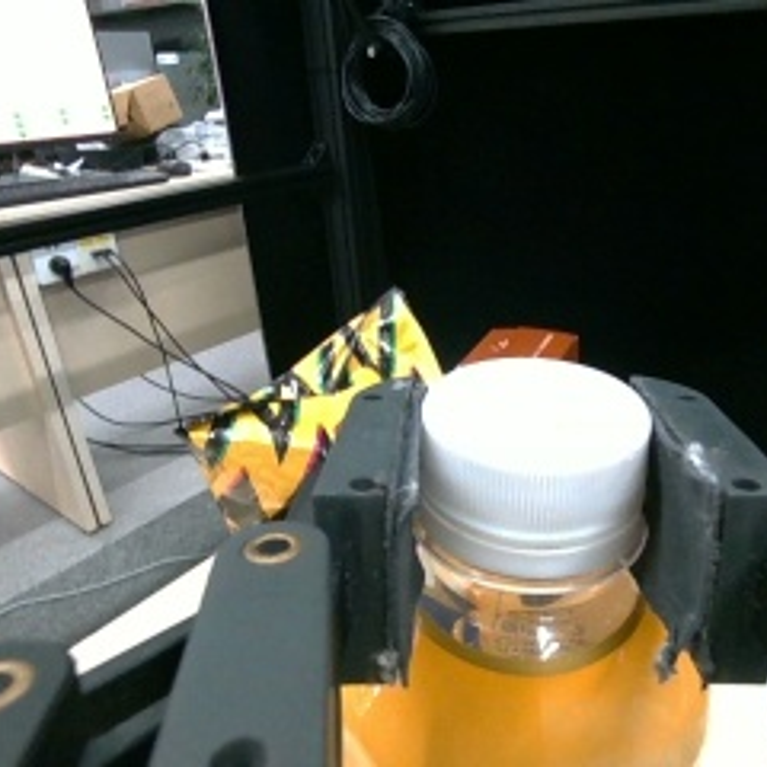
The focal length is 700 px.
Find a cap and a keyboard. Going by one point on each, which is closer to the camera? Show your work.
Cap: at (535, 445), depth: about 8.3 cm
Keyboard: at (20, 190), depth: about 148.9 cm
Comparison: 8.3 < 148.9
Closer: cap
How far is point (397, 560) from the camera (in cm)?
7.6
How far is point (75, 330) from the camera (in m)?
1.476
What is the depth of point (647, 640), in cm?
9.0
